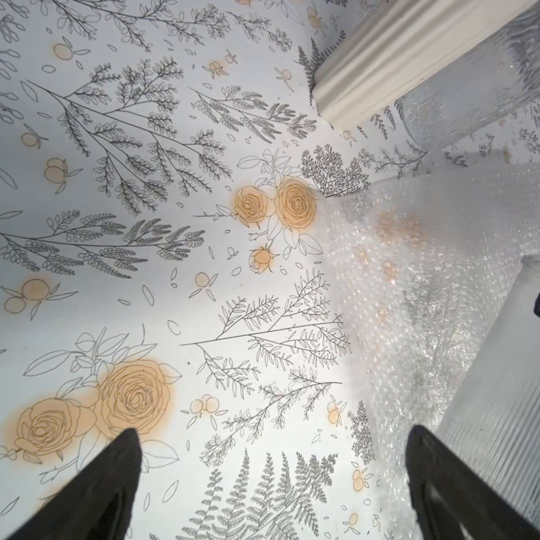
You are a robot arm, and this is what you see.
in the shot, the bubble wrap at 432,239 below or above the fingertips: above
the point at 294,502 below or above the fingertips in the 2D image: below
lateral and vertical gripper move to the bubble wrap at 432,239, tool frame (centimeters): right by 17.7, down by 3.4
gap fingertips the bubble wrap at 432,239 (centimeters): 30.4
